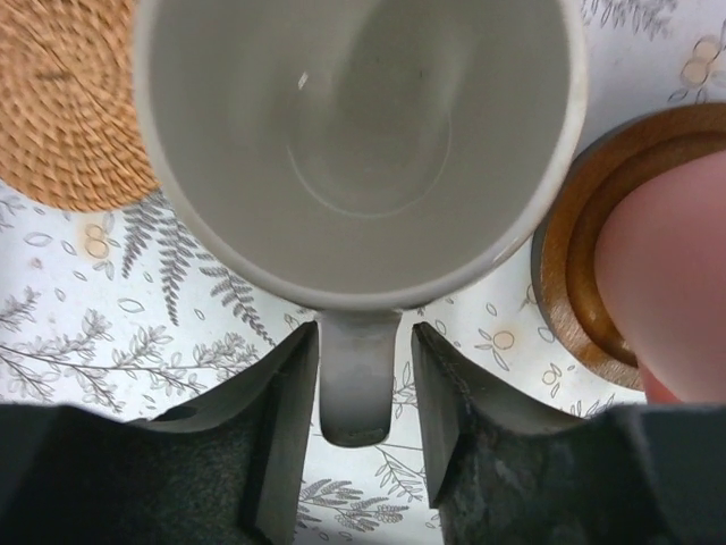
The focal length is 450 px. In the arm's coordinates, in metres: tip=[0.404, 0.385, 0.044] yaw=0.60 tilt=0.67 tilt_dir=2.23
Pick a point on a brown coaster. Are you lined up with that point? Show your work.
Brown coaster: pixel (651, 144)
Where the gripper would land, going straight down: (365, 333)
Offset right in the image ≈ 0.099 m
Offset up in the image ≈ 0.063 m
Image right, in the arm's axes = (cos(yaw), sin(yaw)) = (cos(0.60), sin(0.60)) = (0.825, 0.565)
Image up, in the arm's axes = (-sin(yaw), cos(yaw)) = (-0.565, 0.825)
Move = offset right × image right + offset up × image up = 0.099 × (0.825, 0.565) + 0.063 × (-0.565, 0.825) = (0.046, 0.108) m
New position = tip + move = (0.404, 0.385) + (0.046, 0.108) = (0.450, 0.493) m
Distance to move = √(0.046² + 0.108²) = 0.117 m
Lined up (within 0.02 m)? 0.117 ≥ 0.02, so no
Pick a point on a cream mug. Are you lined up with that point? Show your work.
Cream mug: pixel (361, 153)
Where the gripper would land, going straight down: (365, 333)
Offset right in the image ≈ -0.001 m
Offset up in the image ≈ 0.059 m
Image right, in the arm's axes = (cos(yaw), sin(yaw)) = (cos(0.60), sin(0.60)) = (0.825, 0.565)
Image up, in the arm's axes = (-sin(yaw), cos(yaw)) = (-0.565, 0.825)
Move = offset right × image right + offset up × image up = -0.001 × (0.825, 0.565) + 0.059 × (-0.565, 0.825) = (-0.034, 0.048) m
New position = tip + move = (0.404, 0.385) + (-0.034, 0.048) = (0.370, 0.433) m
Distance to move = √((-0.034)² + 0.048²) = 0.059 m
Lined up (within 0.02 m)? 0.059 ≥ 0.02, so no
